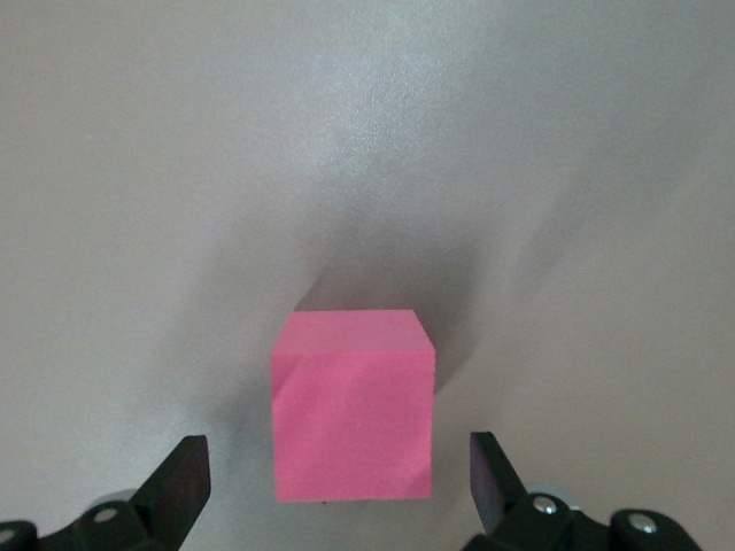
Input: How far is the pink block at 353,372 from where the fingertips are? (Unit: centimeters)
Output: 2.8 cm
